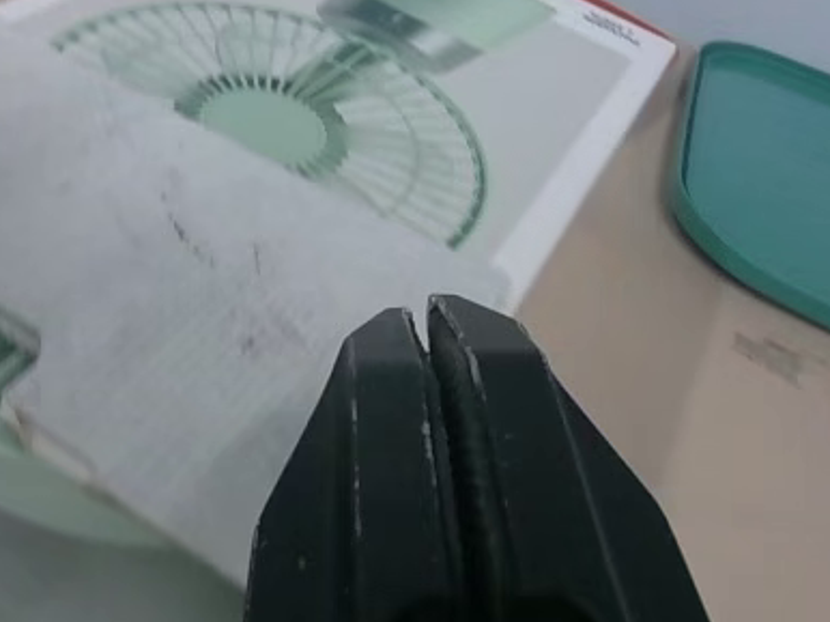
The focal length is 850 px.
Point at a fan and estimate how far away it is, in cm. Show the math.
Pixel: (319, 100)
Edges: (136, 6), (484, 181)
Apparent size = √((484 - 136)² + (181 - 6)²) = 390 px
True size ≈ 10.1 cm
Distance from the camera = focal length × true size / apparent size = 850 × 10.1 / 390 = 22.0 cm
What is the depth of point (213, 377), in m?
0.131
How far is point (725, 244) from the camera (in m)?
0.329
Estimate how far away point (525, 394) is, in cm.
7.1
